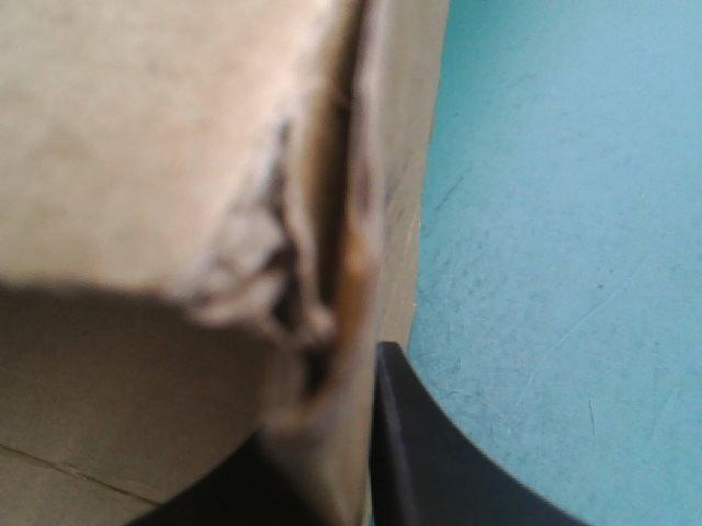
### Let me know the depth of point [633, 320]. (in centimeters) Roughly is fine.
24

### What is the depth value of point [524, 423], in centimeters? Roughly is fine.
22

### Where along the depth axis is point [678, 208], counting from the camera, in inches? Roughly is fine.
10

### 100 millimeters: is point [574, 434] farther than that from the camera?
Yes.

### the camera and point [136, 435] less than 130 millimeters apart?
No.

